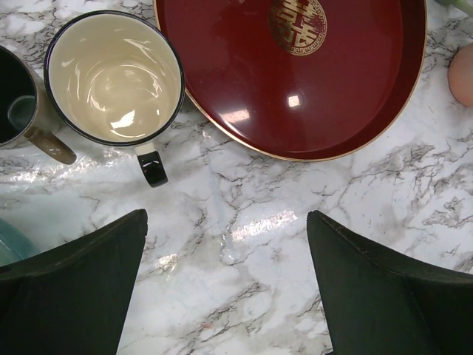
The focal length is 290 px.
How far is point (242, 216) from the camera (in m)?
0.31
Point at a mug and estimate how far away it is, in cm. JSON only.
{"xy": [114, 77], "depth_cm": 26.6}
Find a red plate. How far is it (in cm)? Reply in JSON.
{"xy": [303, 79], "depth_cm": 31.6}
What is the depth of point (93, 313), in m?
0.10
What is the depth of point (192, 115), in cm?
29.1
